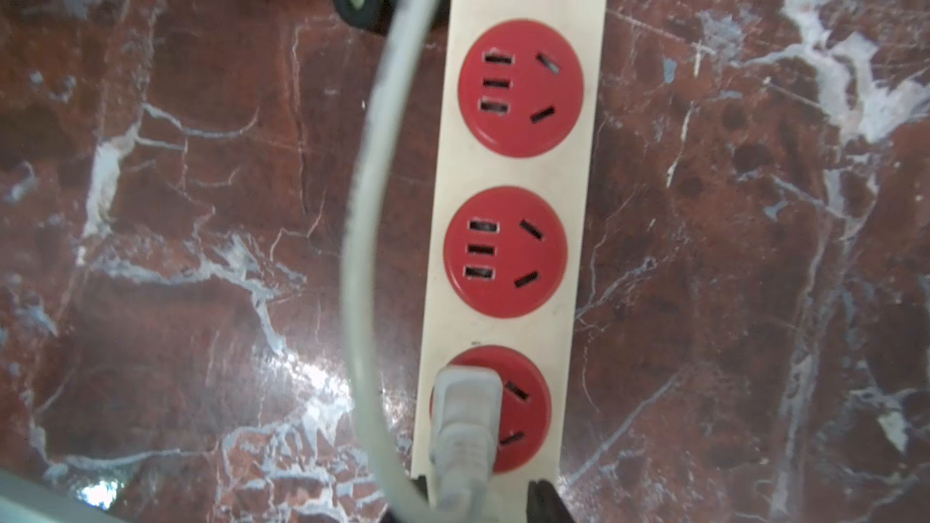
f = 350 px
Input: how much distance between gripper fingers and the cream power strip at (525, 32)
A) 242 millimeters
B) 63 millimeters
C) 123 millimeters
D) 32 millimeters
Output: C
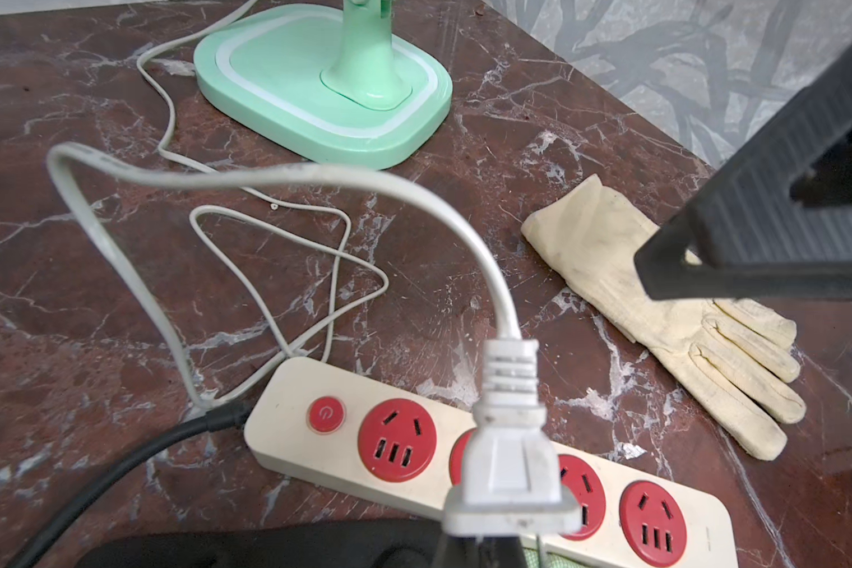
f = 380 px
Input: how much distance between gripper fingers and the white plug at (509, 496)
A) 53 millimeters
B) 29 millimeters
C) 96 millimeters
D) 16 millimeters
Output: B
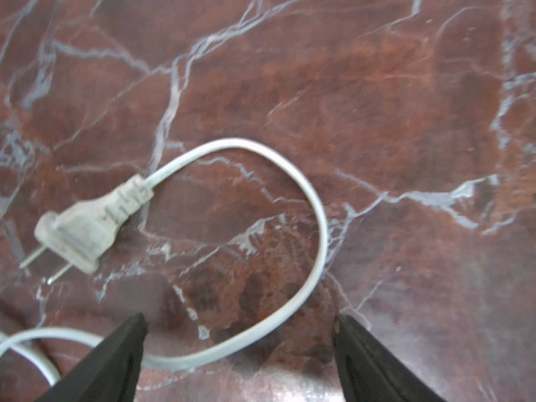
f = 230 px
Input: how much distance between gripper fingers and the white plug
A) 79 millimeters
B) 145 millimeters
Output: A
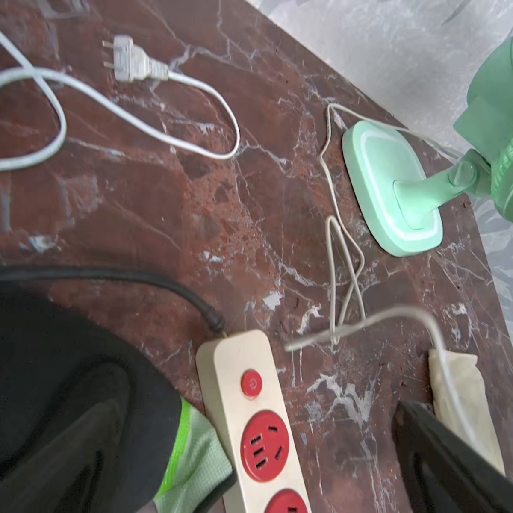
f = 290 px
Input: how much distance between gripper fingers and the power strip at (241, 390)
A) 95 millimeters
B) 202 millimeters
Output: A
